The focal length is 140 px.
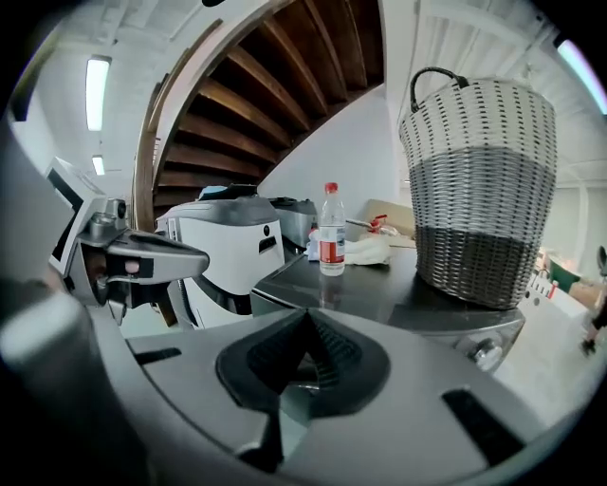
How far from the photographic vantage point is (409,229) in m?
1.258

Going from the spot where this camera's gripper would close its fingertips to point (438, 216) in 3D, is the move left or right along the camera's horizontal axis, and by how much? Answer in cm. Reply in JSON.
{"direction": "right", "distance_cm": 28.5}

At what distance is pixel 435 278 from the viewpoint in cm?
24.8

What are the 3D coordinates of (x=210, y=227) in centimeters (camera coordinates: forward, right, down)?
(46.5, -35.8, -4.3)

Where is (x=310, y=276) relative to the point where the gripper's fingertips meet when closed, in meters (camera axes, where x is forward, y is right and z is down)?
(0.247, 0.015, 0.042)

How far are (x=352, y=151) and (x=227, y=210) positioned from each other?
148.8 centimetres

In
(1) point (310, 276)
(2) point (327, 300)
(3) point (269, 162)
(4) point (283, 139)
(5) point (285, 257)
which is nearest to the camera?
(2) point (327, 300)

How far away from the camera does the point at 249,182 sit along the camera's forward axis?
1837 mm

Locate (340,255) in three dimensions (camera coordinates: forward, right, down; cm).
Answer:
(33.6, 7.8, 4.0)

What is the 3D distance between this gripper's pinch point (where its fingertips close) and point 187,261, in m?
0.118

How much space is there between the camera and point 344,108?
50.33 inches

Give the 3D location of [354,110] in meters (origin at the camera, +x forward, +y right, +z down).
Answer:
(1.257, 0.530, -1.463)

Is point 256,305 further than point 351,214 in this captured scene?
No

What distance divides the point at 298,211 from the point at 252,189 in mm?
576

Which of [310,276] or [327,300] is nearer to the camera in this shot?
[327,300]

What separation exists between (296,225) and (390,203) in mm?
1025

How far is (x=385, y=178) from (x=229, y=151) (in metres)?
1.652

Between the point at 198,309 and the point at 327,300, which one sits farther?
the point at 198,309

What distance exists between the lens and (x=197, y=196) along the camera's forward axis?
4.563 ft

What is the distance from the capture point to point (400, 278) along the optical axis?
1.039 ft

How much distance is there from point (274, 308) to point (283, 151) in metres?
1.846

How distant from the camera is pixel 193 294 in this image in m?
0.509

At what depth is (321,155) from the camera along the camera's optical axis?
151.2 cm

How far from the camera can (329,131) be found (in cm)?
140.8

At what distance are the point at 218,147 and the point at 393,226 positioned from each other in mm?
1839

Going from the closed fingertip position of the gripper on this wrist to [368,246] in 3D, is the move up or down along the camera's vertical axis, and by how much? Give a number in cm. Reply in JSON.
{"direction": "up", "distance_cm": 3.0}

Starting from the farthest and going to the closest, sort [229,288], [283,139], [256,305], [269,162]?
1. [269,162]
2. [283,139]
3. [229,288]
4. [256,305]
